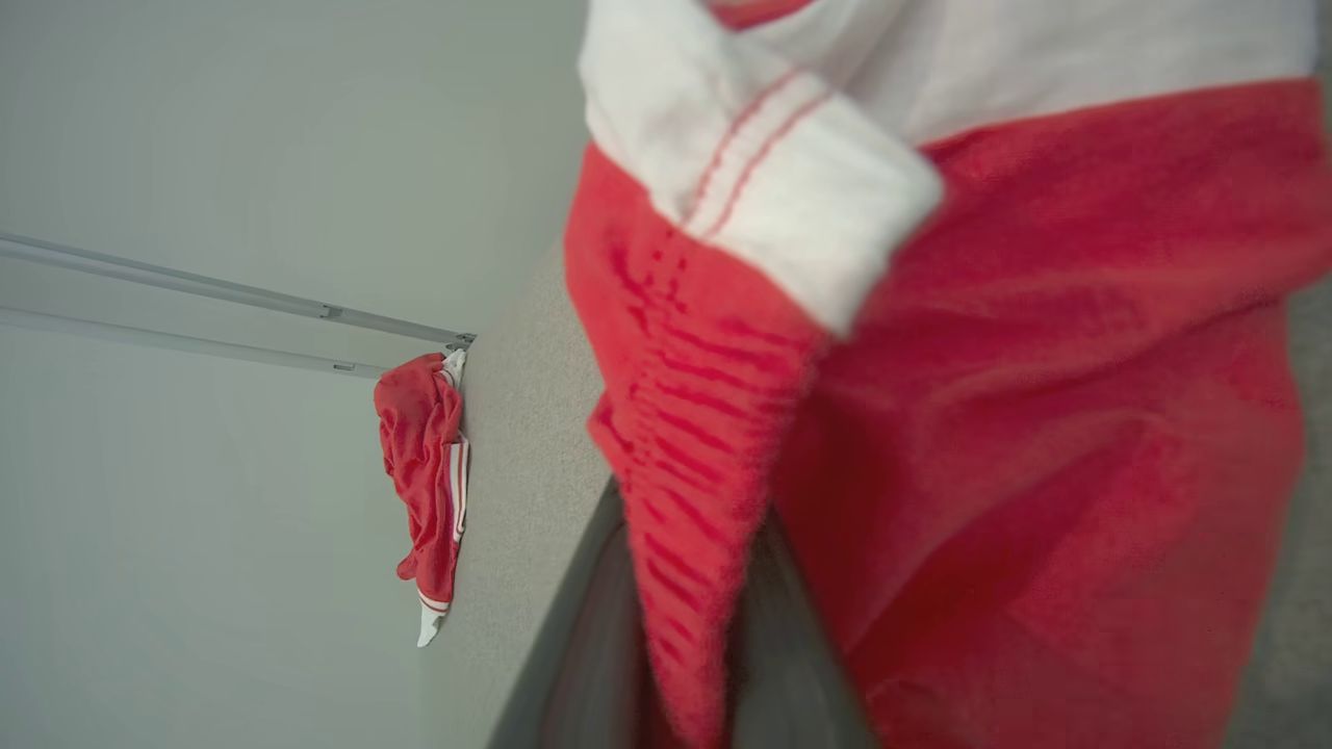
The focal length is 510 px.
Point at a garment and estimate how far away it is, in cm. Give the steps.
Pixel: (418, 402)
Endpoints: (418, 357), (431, 639)
Size in pixels = √((431 - 418)² + (639 - 357)²) = 282 px
Real size ≈ 30.0 cm
Depth = focal length · real size / size in pixels = 510 · 30.0 / 282 = 54.3 cm
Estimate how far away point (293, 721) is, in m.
0.766
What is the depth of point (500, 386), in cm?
44.9
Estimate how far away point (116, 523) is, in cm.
72.8
